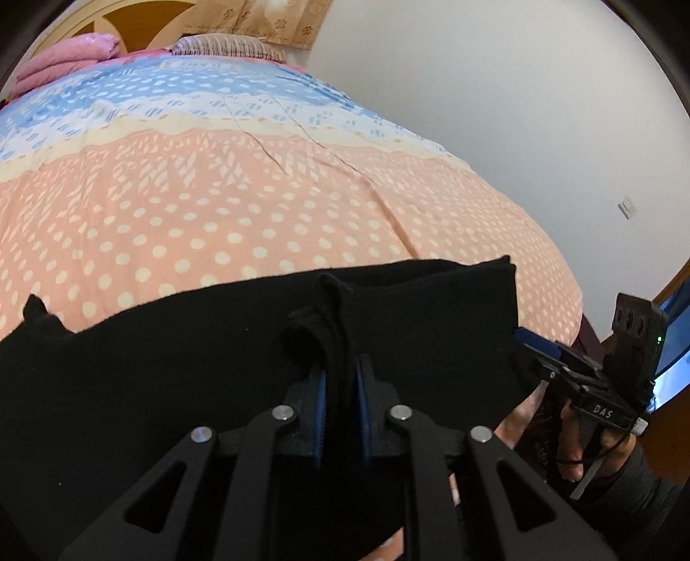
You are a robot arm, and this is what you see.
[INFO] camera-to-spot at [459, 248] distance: 25 centimeters
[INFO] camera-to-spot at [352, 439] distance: 10 centimeters
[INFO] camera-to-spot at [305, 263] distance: 17 centimeters
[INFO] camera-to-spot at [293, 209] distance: 20 centimeters
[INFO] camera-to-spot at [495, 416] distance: 15 centimeters
